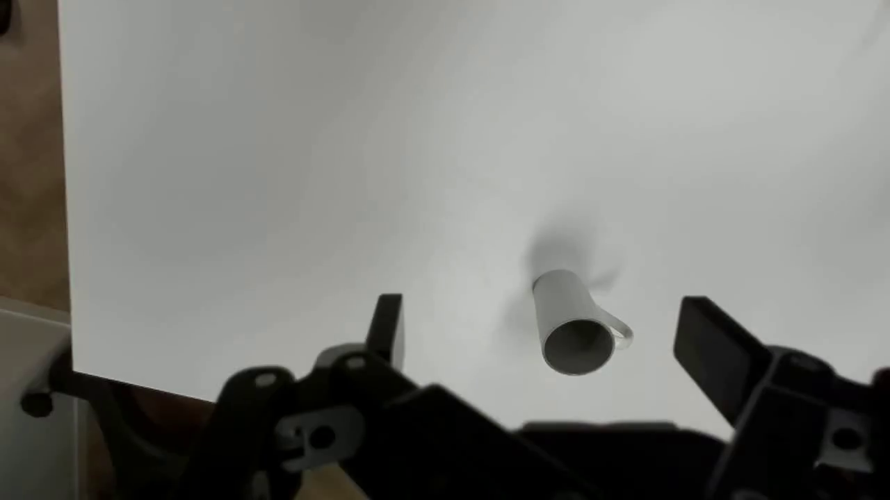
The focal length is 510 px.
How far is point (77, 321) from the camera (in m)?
0.74
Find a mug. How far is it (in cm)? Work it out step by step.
Location: (582, 334)
Edges: (533, 290), (605, 362)
Apparent span = √((605 - 533)² + (362 - 290)²) = 102 px
Real span ≈ 12.8 cm
Distance = focal length · real span / apparent span = 510 · 12.8 / 102 = 64.0 cm
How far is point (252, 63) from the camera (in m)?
0.57
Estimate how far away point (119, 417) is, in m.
1.63
